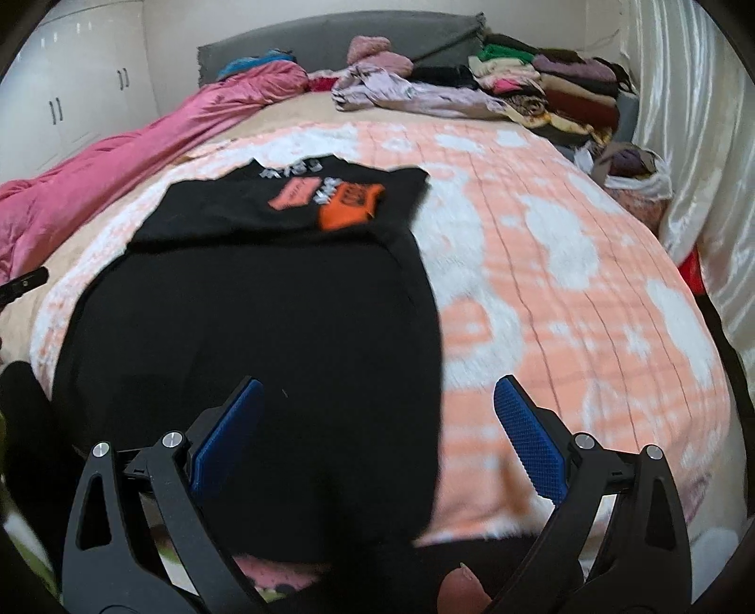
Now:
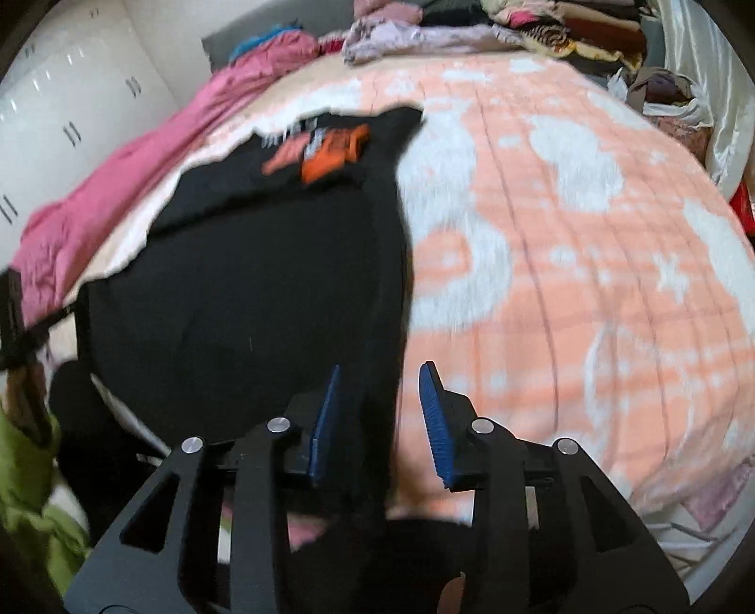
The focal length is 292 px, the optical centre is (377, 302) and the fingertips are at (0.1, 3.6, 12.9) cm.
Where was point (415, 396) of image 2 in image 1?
[452, 443]
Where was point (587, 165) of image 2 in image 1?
[572, 247]
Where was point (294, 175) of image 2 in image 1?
[310, 220]
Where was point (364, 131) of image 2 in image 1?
[381, 188]
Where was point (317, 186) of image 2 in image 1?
[336, 236]
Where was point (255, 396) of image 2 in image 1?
[293, 443]
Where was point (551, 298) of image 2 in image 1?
[554, 361]
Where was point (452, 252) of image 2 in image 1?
[474, 321]
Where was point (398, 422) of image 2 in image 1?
[439, 467]
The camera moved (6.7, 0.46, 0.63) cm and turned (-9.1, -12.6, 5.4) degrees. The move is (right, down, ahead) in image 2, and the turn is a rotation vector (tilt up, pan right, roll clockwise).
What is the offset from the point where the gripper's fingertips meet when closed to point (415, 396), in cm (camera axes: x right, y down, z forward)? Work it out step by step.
Match in image 1: (452, 443)
Lens distortion: too large to triangulate
Estimated depth ≈ 14.4 cm
Right of the camera ≈ 1.9 cm
Down from the camera ≈ 4.9 cm
Offset = (right, down, depth) - fingertips = (1.9, 4.9, 14.4) - (0.1, 3.6, 12.9) = (1.8, 1.3, 1.5) cm
Between the fingers? maybe
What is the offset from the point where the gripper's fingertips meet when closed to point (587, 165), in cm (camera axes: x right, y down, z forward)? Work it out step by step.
Match in image 1: (572, 247)
Lens distortion: too large to triangulate
Estimated depth ≈ 19.0 cm
Right of the camera ≈ 18.9 cm
Down from the camera ≈ -12.3 cm
Offset = (right, down, depth) - fingertips = (18.9, -12.3, 19.0) - (0.1, 3.6, 12.9) = (18.8, -15.9, 6.1) cm
Between the fingers? no
